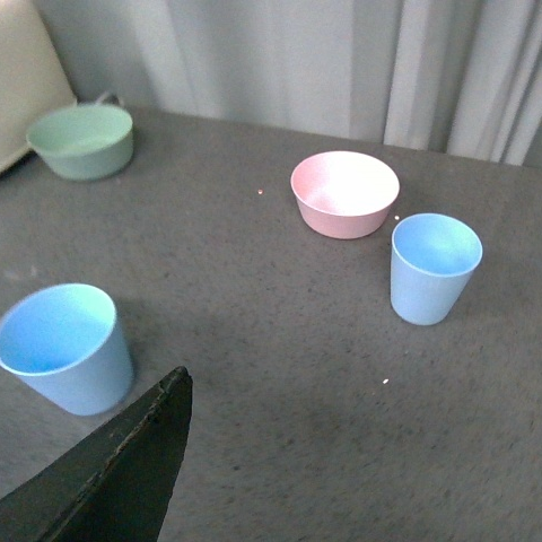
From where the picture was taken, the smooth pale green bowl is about 58.6 cm away.
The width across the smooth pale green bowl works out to 11.9 cm.
